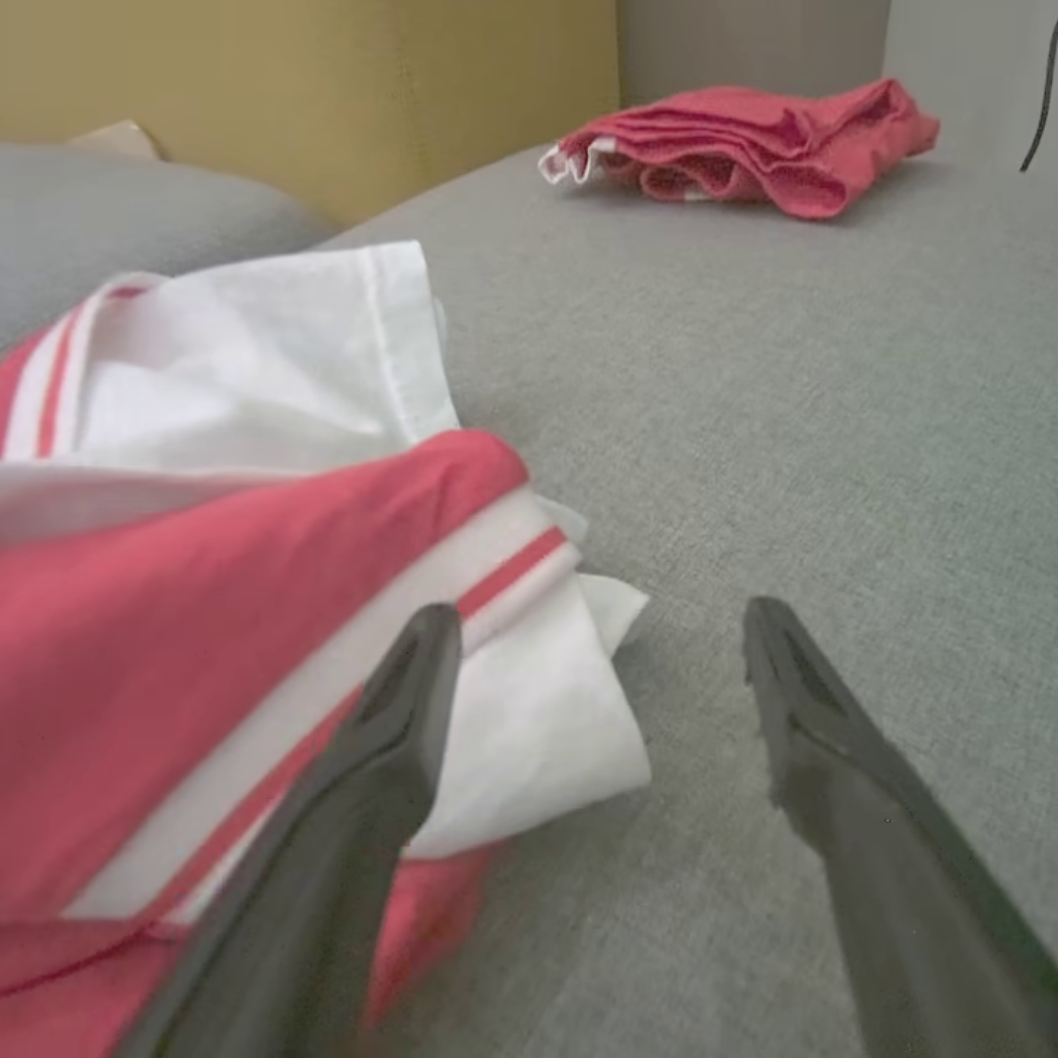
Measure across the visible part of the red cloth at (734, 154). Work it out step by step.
Physical span ≈ 21.7 cm
Opposite edges: (542, 164), (934, 144)
Span in pixels = √((934 - 542)² + (164 - 144)²) = 393 px
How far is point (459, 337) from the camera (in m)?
0.28
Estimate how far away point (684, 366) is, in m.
0.25
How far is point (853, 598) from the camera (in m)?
0.18
